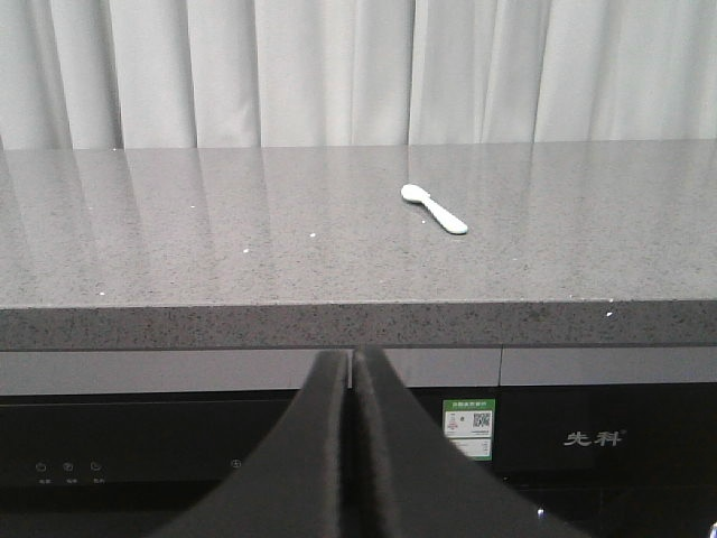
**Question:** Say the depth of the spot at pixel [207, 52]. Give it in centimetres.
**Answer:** ~97.3 cm.

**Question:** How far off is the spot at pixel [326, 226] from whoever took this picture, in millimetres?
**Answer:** ~604 mm.

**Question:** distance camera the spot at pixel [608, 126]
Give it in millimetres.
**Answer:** ~1018 mm.

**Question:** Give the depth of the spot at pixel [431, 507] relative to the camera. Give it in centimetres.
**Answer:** ~6.5 cm.

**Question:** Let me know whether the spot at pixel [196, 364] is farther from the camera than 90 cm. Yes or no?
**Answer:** No.

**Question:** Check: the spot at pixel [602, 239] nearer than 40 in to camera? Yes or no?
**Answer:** Yes.

